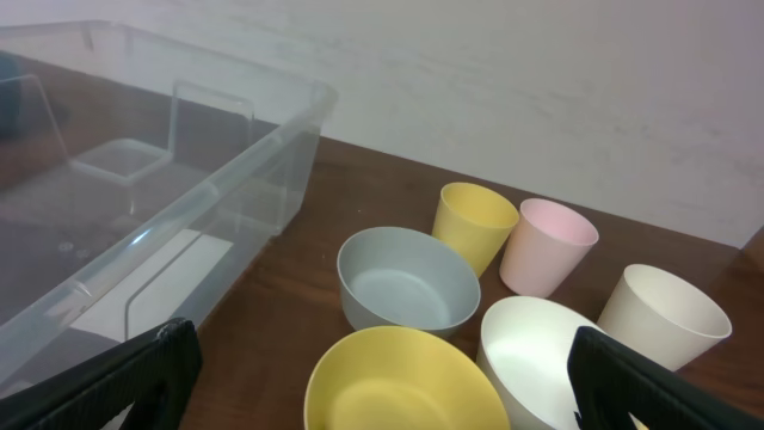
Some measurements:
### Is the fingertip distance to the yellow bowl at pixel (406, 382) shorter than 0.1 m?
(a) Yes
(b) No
b

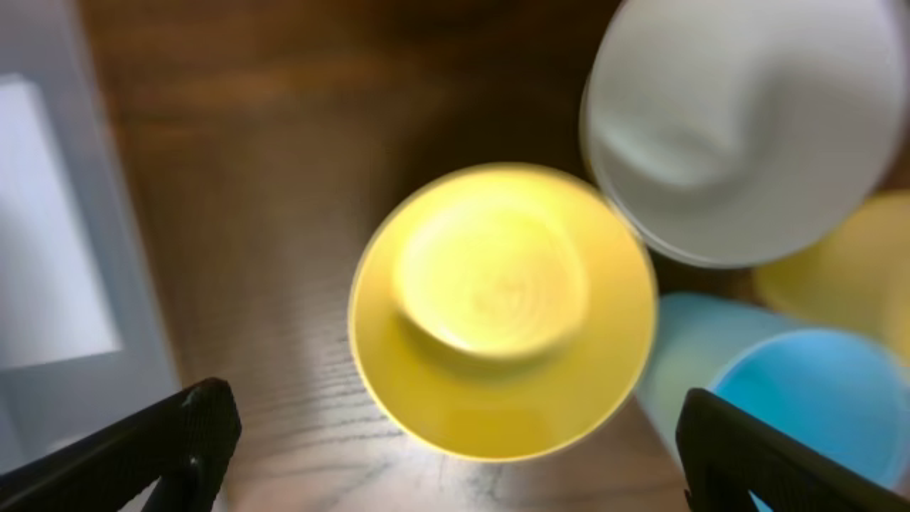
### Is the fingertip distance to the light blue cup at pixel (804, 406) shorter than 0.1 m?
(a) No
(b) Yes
a

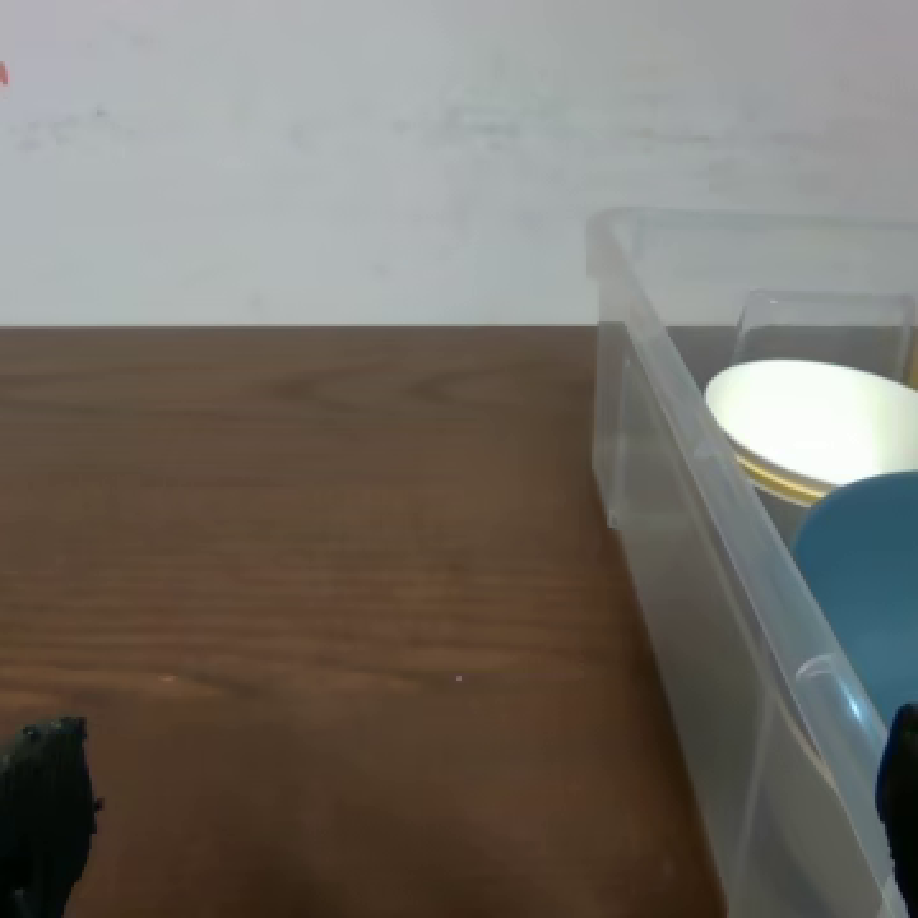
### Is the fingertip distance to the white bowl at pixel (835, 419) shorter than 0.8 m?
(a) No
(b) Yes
b

